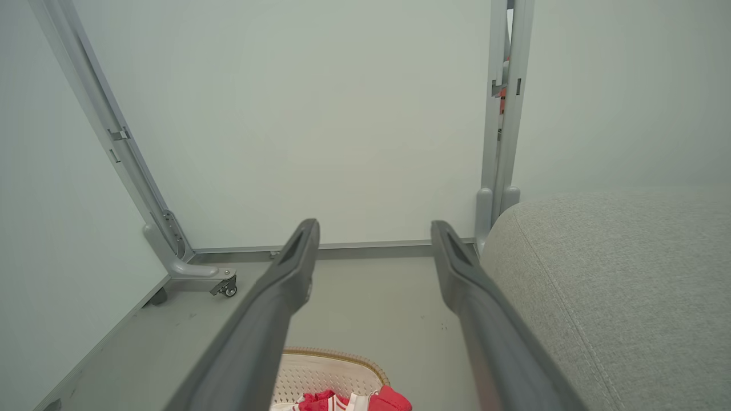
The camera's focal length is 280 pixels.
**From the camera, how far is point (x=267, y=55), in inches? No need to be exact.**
25 inches

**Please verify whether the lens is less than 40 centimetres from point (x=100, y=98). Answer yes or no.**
no

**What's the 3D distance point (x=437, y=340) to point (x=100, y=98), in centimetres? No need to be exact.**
103 centimetres

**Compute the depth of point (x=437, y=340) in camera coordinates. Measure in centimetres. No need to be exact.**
63 centimetres

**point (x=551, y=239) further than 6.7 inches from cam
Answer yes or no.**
yes

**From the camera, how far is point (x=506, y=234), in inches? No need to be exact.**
17 inches

